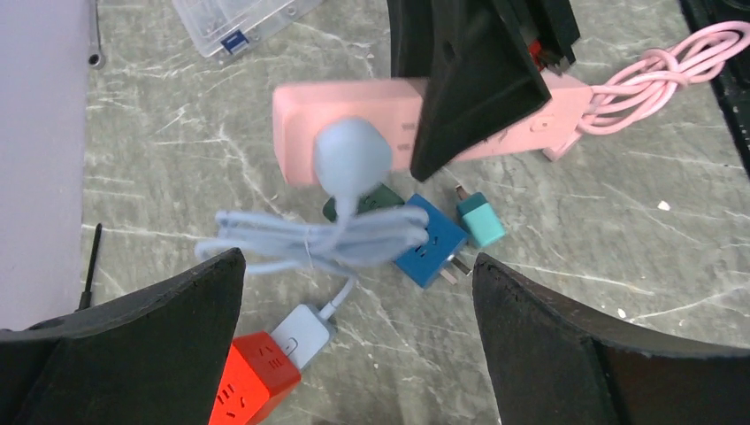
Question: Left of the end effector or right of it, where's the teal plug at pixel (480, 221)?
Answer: right

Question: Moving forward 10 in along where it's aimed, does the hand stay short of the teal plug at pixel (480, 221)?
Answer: no

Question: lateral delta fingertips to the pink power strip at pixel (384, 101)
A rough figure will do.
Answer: right: 1 cm

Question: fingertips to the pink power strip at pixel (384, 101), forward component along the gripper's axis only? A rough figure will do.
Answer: 7 cm

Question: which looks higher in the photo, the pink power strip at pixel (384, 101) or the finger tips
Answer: the pink power strip at pixel (384, 101)

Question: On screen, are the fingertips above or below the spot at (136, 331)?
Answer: above

